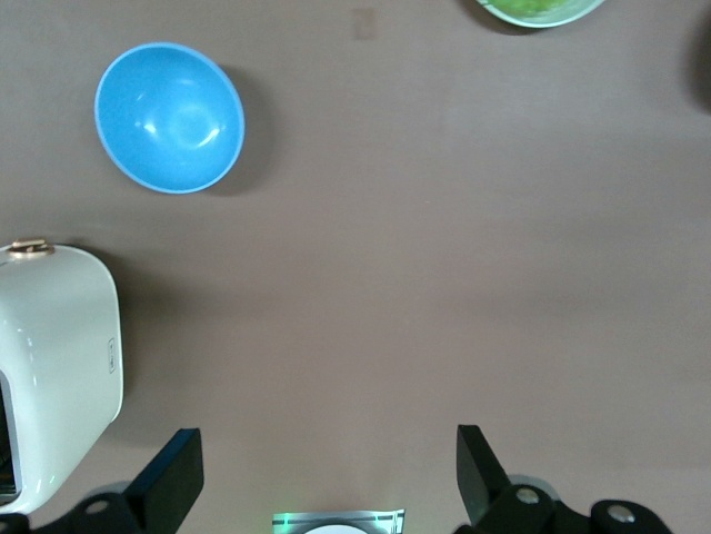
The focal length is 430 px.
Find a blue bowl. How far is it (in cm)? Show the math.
Location: (169, 114)
Opposite edges: (119, 167), (218, 68)
Apparent span = √((218 − 119)² + (167 − 68)²) = 140 px
Actual span ≈ 13.4 cm
Distance from the camera = focal length × actual span ÷ apparent span = 430 × 13.4 ÷ 140 = 41.2 cm
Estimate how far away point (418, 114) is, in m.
0.475
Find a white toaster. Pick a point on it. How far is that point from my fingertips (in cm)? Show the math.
Where the fingertips would meet: at (331, 434), depth ≈ 16.4 cm
White toaster: at (60, 334), depth ≈ 39.3 cm
Forward = object depth − fingertip depth = 39.3 − 16.4 = 22.9 cm
Right of the fingertips ≈ -26.5 cm
Down from the fingertips ≈ -0.5 cm
Total distance = √(forward² + right² + down²) = √(22.9² + (-26.5)² + (-0.5)²) = 35.0 cm
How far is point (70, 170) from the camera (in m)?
0.456
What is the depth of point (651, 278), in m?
0.565
